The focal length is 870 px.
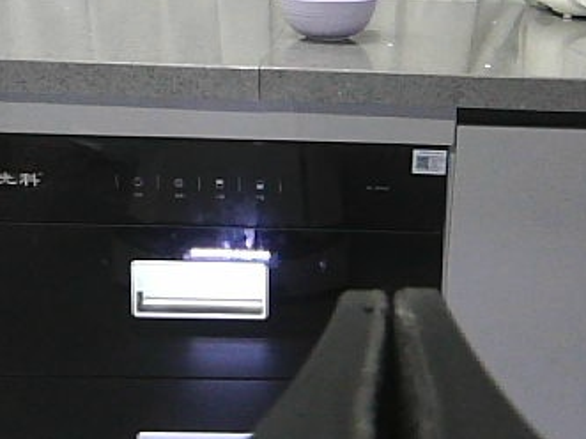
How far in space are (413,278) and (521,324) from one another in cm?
14.8

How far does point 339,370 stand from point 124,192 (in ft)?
3.264

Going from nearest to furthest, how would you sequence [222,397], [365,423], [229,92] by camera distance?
[365,423] < [229,92] < [222,397]

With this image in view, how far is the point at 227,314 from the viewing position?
3.677 ft

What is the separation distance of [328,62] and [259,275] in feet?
0.898

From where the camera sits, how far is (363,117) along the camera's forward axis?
3.298 feet

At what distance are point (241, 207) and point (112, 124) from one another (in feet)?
0.576

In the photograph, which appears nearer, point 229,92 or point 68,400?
point 229,92

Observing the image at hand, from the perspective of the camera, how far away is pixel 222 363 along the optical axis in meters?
1.148

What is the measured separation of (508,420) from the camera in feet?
0.283

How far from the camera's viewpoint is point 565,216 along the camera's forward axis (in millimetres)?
1030

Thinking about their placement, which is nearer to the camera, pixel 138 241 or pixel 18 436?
pixel 138 241

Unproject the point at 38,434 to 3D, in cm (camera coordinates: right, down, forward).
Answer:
(-31.8, 26.9, 120.5)

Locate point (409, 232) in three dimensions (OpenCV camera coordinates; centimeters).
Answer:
(14.0, 1.7, 106.1)

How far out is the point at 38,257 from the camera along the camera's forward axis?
1108mm

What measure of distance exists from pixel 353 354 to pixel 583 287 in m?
1.029

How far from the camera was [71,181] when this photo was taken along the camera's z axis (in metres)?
1.068

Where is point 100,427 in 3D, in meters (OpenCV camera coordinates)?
(-0.241, 0.261, 1.195)

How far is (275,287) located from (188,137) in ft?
0.705

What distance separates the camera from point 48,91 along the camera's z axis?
1.011 metres

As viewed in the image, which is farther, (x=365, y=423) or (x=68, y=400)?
(x=68, y=400)

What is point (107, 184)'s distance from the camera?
1.066 m

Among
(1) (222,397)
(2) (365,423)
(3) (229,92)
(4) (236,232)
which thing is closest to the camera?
(2) (365,423)
